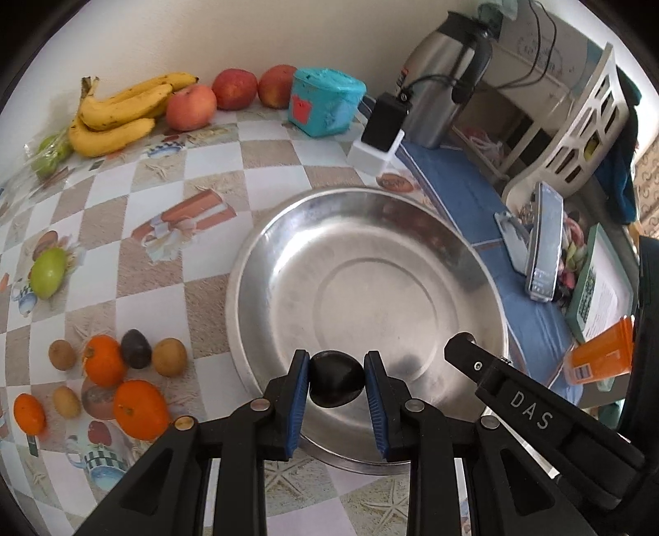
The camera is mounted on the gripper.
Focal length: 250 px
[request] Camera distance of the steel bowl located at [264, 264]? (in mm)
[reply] 178 millimetres
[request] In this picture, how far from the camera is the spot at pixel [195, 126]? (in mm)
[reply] 245 millimetres
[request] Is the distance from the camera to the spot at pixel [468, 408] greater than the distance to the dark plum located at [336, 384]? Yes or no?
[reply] yes
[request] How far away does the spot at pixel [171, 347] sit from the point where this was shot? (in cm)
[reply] 13.3 centimetres
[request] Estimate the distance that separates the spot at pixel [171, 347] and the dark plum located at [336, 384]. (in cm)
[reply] 10.6 centimetres
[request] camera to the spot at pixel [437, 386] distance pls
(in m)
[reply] 0.188 metres
